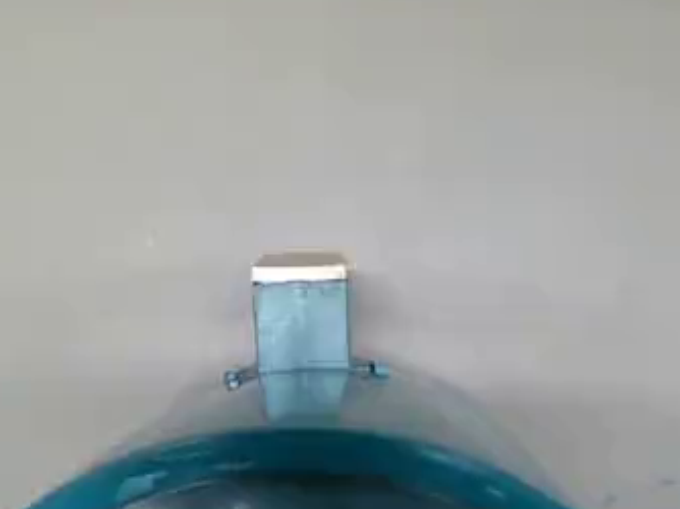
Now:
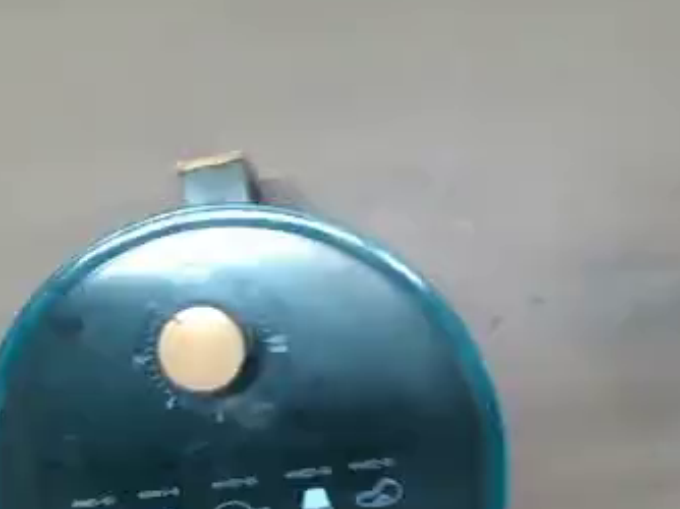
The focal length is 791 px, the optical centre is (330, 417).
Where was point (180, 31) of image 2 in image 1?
[270, 70]
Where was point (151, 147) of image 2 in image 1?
[209, 210]
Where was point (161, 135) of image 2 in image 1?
[225, 197]
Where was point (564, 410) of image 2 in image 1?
out of view
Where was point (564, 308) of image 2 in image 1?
out of view
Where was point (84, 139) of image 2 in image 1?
[125, 186]
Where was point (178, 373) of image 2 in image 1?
out of view
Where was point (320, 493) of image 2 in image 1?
out of view
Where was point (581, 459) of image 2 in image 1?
out of view
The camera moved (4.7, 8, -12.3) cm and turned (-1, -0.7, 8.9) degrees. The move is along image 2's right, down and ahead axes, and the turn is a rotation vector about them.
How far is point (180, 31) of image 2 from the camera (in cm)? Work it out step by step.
Same point in image 1: (270, 70)
Lens distortion: small
With the camera's turn undone = (270, 70) rotated by (1, 0.7, -8.9) degrees = (225, 67)
Parallax in x = 225 − 180 = 45 px
Pixels from centre = 225 − 330 = -105 px
Depth = (focal length × move right − pixels from centre × move ahead) ÷ parallax = (791 × 4.7 − (-105) × (-12.3)) ÷ 45 = (3717.7 − 1291.5) ÷ 45 = 2426.2 ÷ 45 = 53.9 cm
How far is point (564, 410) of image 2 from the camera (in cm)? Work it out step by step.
Same point in image 1: out of view, so can't triangulate
Depth by eye ≈ 55.8 cm
